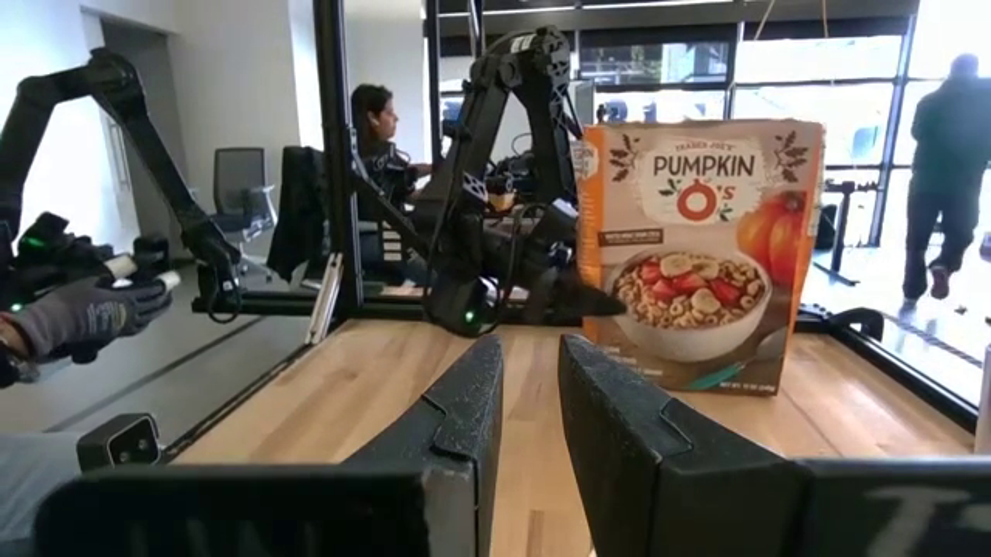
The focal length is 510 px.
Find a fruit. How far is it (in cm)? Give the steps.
Location: (768, 229)
Edge pixels: (769, 270), (772, 196)
Size in the image = √((772 - 769)² + (270 - 196)²) = 74 px
Physical size ≈ 7.2 cm
Distance = focal length × physical size / size in the image = 510 × 7.2 / 74 = 49.6 cm
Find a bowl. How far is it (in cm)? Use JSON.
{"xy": [678, 345], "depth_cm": 53.4}
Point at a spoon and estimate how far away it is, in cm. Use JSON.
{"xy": [768, 350], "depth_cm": 51.6}
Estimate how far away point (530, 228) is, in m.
0.576
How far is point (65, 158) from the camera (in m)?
3.193
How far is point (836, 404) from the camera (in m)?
0.522
